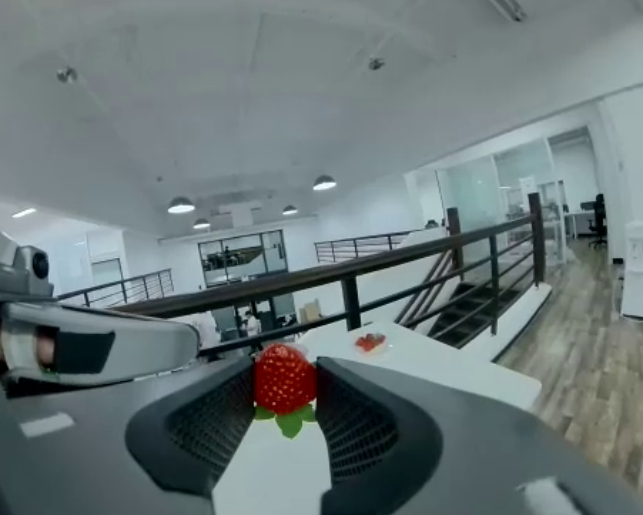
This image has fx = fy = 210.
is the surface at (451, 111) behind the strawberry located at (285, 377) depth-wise Yes
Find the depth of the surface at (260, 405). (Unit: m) 0.10 m
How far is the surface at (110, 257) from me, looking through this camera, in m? 3.62 m
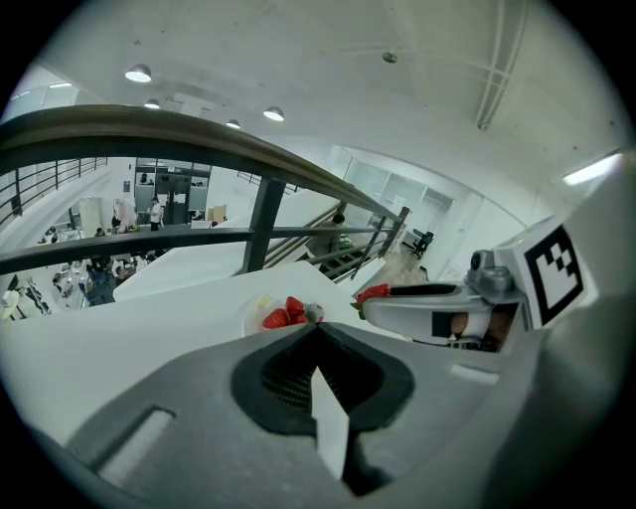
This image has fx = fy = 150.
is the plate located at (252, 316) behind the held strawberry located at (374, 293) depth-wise Yes
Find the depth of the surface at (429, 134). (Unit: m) 2.04 m
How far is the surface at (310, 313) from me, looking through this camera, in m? 0.22 m
